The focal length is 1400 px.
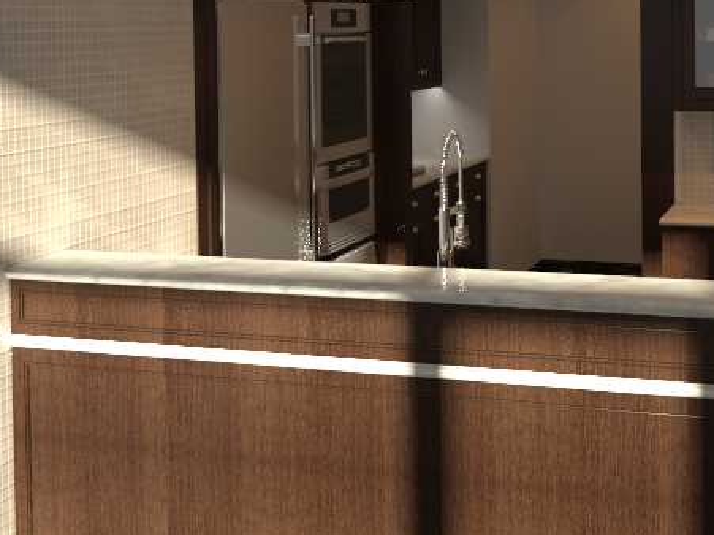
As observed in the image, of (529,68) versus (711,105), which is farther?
(529,68)

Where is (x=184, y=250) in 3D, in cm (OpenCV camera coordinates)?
(-59, -6, 485)

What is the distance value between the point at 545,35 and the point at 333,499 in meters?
6.98

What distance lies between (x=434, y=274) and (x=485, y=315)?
0.27m

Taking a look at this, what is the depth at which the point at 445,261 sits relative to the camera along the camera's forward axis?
3.87m

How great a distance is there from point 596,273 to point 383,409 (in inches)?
253

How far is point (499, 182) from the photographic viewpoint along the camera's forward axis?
29.6ft

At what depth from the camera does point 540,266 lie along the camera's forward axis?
33.0 feet

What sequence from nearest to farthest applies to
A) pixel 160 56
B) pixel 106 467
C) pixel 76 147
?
pixel 106 467, pixel 76 147, pixel 160 56

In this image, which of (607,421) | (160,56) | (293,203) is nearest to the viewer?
(607,421)

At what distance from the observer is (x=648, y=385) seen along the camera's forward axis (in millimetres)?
3294

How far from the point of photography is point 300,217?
5854 mm

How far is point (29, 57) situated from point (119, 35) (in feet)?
1.72

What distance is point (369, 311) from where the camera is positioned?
3508mm

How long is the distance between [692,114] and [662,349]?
3.32m

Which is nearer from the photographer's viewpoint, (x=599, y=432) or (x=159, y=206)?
(x=599, y=432)

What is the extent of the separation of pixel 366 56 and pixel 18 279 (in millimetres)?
3072

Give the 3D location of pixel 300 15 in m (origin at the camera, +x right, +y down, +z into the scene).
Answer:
(-0.24, -1.05, 5.74)

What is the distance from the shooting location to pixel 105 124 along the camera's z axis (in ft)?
14.0

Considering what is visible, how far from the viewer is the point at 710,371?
3256 mm

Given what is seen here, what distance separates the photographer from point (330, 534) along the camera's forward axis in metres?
3.65

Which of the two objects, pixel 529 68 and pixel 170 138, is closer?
pixel 170 138

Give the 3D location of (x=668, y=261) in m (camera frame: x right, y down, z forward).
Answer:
(1.30, -0.03, 5.93)
